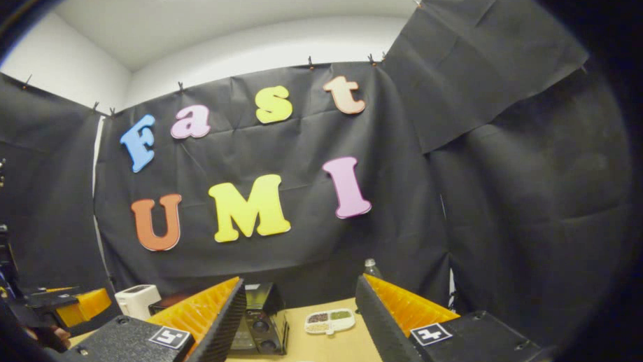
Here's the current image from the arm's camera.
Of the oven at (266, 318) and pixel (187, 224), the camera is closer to the oven at (266, 318).
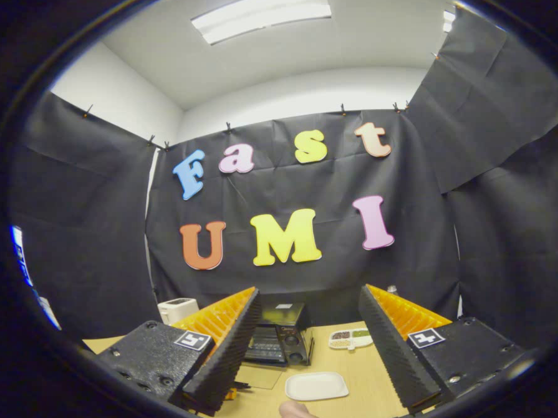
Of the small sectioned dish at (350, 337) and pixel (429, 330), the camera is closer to pixel (429, 330).
